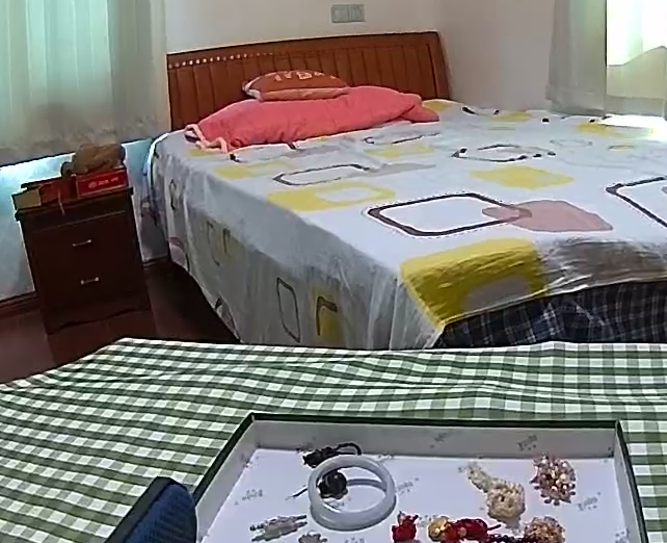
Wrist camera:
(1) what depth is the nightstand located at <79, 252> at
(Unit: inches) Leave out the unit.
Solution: 90.4
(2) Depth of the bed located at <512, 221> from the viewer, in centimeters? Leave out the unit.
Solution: 99.3
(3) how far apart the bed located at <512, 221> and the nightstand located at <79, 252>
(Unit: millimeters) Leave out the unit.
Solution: 1808
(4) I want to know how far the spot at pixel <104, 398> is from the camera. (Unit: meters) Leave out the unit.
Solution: 0.709
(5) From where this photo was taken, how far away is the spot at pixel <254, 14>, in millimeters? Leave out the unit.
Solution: 2746
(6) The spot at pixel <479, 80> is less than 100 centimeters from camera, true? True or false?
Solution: False.
